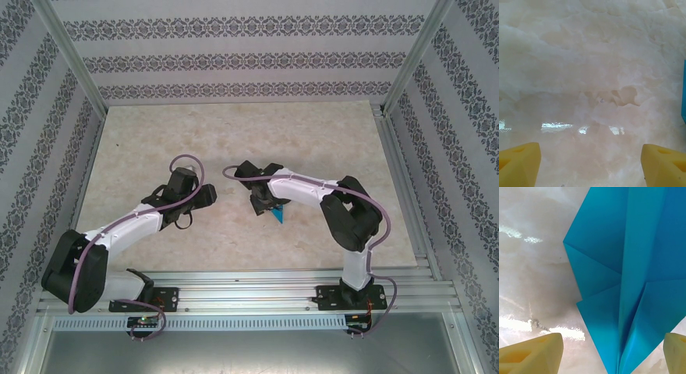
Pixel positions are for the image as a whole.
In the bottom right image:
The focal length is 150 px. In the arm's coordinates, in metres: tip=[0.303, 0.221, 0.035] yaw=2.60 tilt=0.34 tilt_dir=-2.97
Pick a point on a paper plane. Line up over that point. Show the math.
Paper plane: pixel (644, 265)
Spot straight below the gripper: (604, 320)
Error right in the image ≈ 0.034 m
Error up in the image ≈ 0.041 m
Image right, in the arm's axes = (cos(yaw), sin(yaw)) = (cos(2.60), sin(2.60)) = (-0.857, 0.516)
Image up, in the arm's axes = (-sin(yaw), cos(yaw)) = (-0.516, -0.857)
Move = error right * image right + error up * image up = 0.034 * (-0.857, 0.516) + 0.041 * (-0.516, -0.857) = (-0.050, -0.018) m
Target = tip + move = (0.303, 0.221) + (-0.050, -0.018) = (0.253, 0.203) m
Distance to move = sqrt((-0.050)^2 + (-0.018)^2) = 0.053 m
Lined up already (within 0.02 m)? 0.053 >= 0.02, so no
